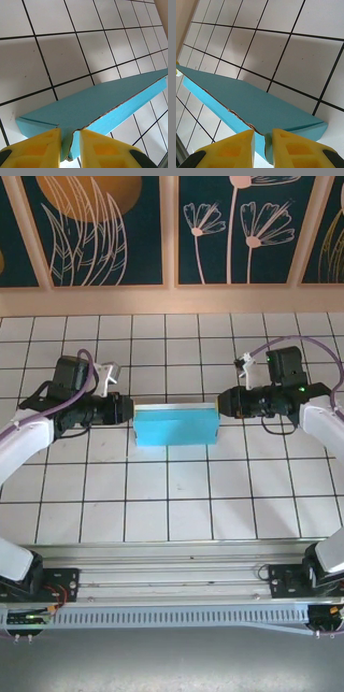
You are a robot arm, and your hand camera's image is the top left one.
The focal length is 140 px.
**Question:** Is the box located at column 96, row 101 right of the gripper or left of it?
**Answer:** Right

**Question:** What forward distance along the approach axis separates the fingertips from the box located at column 96, row 101, in cm? Don't use digits.
**Answer:** Five centimetres

